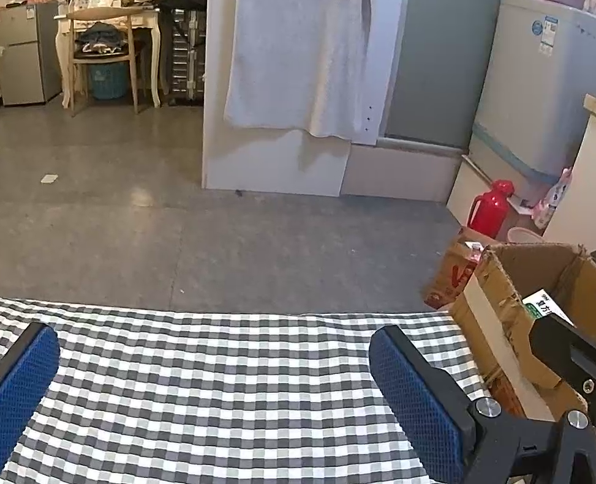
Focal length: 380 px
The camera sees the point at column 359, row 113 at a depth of one hundred forty-four centimetres.
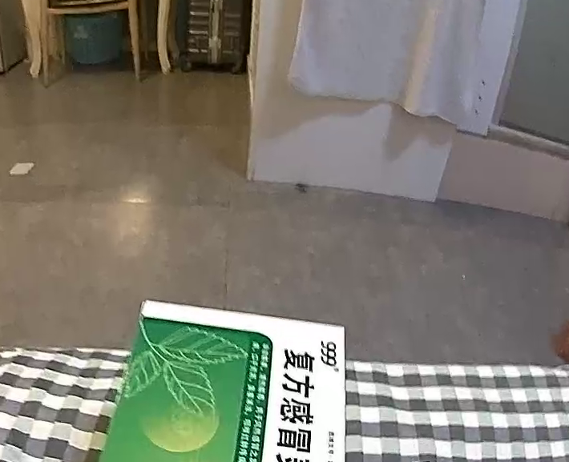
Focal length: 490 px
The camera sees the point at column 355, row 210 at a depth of one hundred forty-two centimetres.
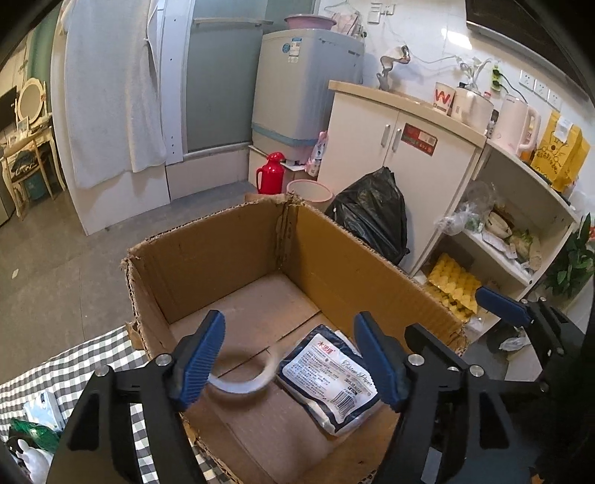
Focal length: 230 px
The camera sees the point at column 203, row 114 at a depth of one hundred ten centimetres.
